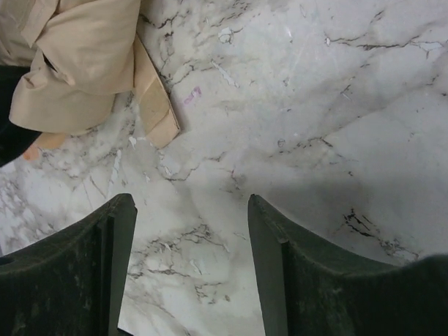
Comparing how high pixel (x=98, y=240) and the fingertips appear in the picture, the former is lower.
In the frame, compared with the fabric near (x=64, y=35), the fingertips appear lower.
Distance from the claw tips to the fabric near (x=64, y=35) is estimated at 0.10 m.
